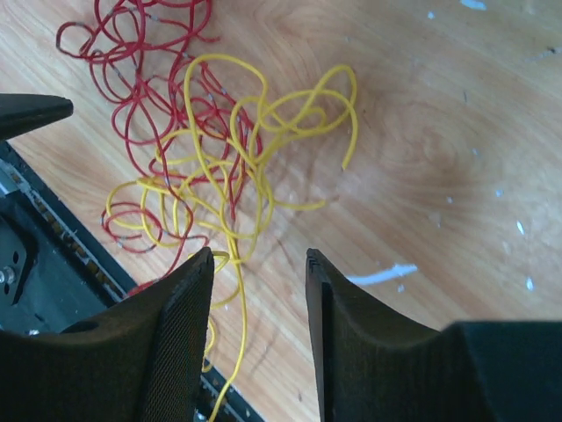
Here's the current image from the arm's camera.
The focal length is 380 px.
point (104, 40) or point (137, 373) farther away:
Point (104, 40).
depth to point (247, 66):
0.172 m.
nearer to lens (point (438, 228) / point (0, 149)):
Point (438, 228).
